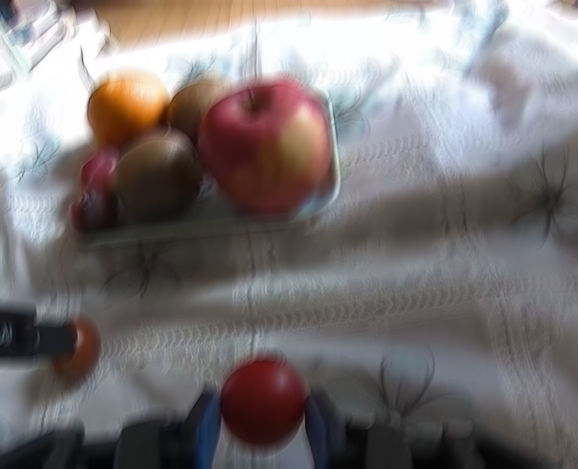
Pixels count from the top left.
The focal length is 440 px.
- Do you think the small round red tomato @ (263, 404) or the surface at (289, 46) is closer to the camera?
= small round red tomato @ (263, 404)
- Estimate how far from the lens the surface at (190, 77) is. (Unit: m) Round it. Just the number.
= 0.44
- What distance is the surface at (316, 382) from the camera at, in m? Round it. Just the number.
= 0.21
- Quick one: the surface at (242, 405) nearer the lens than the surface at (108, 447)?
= no
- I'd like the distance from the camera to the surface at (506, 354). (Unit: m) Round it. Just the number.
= 0.20
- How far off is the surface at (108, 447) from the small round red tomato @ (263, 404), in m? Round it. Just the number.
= 0.05
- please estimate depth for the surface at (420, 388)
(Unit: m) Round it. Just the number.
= 0.20
